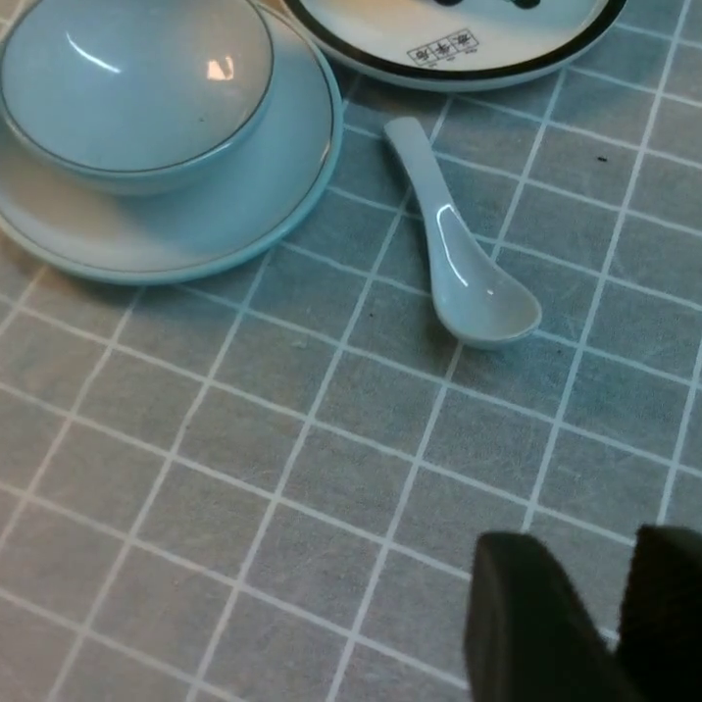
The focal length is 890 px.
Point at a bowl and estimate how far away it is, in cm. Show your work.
Location: (134, 75)
Edges: (0, 95), (267, 95)
Size in the image = 267 - 0 = 267 px
Real size ≈ 12.1 cm
Depth = focal length × real size / size in the image = 890 × 12.1 / 267 = 40.3 cm
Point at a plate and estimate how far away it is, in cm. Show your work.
Location: (439, 43)
Edges: (317, 44), (593, 44)
Size in the image = 593 - 317 = 276 px
Real size ≈ 13.6 cm
Depth = focal length × real size / size in the image = 890 × 13.6 / 276 = 43.9 cm
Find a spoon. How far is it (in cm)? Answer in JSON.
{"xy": [487, 306], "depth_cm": 39.5}
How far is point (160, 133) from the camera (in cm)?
39.3
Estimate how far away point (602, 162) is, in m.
0.44
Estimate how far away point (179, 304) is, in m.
0.41
